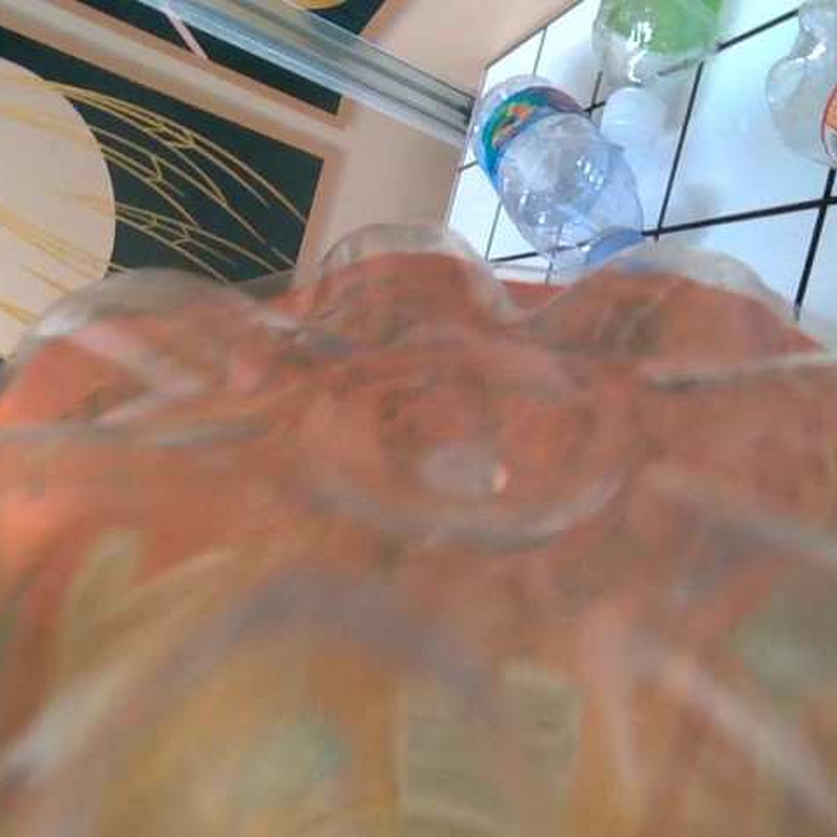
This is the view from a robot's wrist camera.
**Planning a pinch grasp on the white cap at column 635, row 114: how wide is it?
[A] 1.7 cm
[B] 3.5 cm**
[B]

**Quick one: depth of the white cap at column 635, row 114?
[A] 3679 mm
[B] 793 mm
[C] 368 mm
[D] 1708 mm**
[C]

